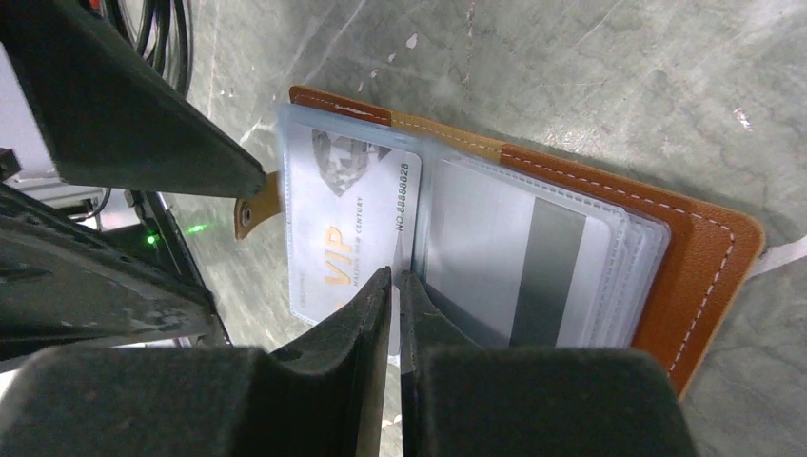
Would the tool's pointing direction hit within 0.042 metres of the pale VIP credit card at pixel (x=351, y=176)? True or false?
true
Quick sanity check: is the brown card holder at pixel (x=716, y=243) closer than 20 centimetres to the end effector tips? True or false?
true
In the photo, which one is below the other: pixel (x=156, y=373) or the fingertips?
pixel (x=156, y=373)
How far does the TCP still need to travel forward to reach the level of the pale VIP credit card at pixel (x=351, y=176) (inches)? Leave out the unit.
1.0
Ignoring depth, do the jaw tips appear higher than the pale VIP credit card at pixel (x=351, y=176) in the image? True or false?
false
